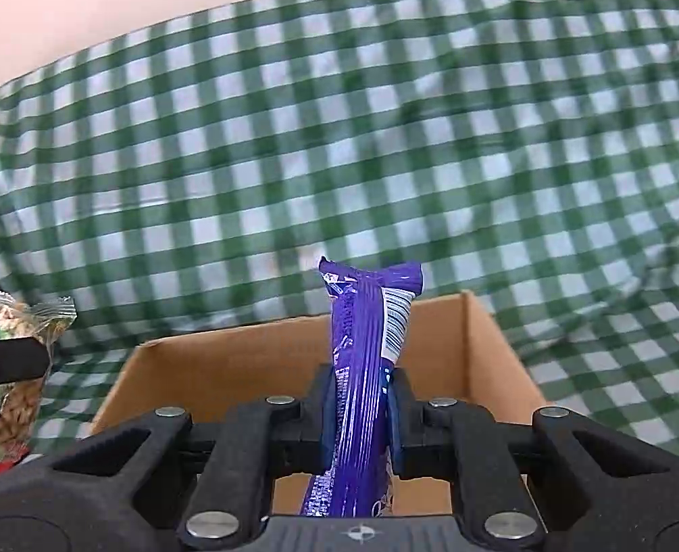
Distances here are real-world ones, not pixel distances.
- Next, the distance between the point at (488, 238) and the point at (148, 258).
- 41.9 cm
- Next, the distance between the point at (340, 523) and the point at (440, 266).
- 56.6 cm
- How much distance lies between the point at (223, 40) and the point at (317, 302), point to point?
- 35.6 cm
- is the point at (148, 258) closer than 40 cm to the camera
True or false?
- false
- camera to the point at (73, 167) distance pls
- 59.2 cm
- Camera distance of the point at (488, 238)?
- 60.6 cm
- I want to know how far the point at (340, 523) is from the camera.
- 5.9 cm
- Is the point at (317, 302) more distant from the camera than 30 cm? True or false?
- true
